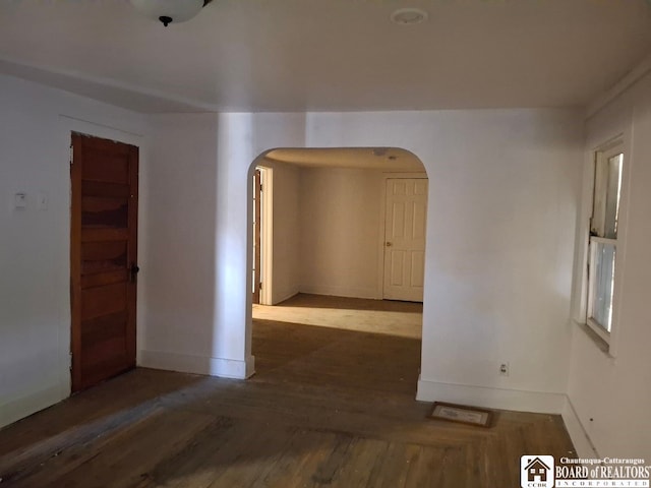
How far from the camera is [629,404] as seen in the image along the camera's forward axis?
7.25ft

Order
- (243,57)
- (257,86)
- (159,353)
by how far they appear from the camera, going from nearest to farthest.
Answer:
1. (243,57)
2. (257,86)
3. (159,353)

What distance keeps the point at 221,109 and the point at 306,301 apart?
4200 mm

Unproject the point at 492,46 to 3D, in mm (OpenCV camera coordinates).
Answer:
(763, -903, 2219)

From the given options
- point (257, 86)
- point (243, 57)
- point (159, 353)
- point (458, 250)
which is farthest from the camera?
point (159, 353)

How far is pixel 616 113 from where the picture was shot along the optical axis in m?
2.67

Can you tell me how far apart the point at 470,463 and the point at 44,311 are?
9.62 feet

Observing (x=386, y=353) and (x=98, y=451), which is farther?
(x=386, y=353)

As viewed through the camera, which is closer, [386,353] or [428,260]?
[428,260]

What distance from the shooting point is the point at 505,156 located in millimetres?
3494

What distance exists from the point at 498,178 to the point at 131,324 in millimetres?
3238

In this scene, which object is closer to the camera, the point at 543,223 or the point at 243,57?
the point at 243,57

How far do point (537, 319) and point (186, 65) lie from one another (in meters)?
2.87

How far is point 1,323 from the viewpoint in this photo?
120 inches

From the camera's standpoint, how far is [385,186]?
25.4 feet

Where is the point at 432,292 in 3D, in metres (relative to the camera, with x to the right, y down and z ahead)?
(0.81, 0.37, 3.68)

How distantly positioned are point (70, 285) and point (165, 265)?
847 mm

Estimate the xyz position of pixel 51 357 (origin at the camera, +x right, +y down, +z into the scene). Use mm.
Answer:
(-1922, 795, 3410)

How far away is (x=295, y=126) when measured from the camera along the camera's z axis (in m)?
3.87

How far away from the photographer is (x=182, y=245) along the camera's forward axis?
4.19m

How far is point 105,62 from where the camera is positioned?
2.67 m

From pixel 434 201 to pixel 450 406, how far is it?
1517 millimetres

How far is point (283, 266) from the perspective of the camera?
24.9 feet
